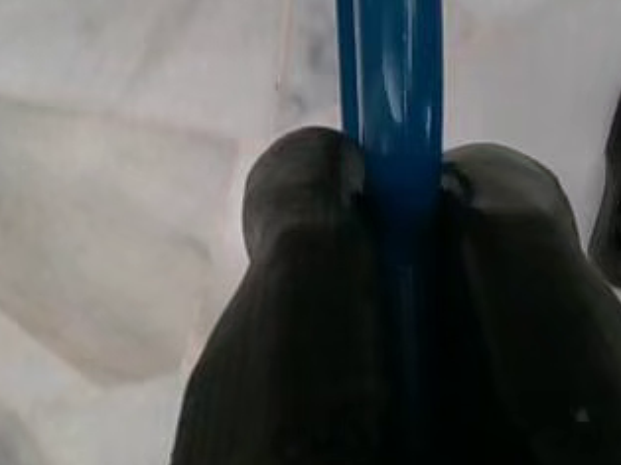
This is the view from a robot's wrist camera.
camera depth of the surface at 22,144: 743 mm
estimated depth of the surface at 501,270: 71 mm
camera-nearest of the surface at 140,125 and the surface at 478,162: the surface at 478,162
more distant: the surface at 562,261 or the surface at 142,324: the surface at 142,324
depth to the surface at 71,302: 780 mm
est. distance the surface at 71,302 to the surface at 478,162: 737 mm
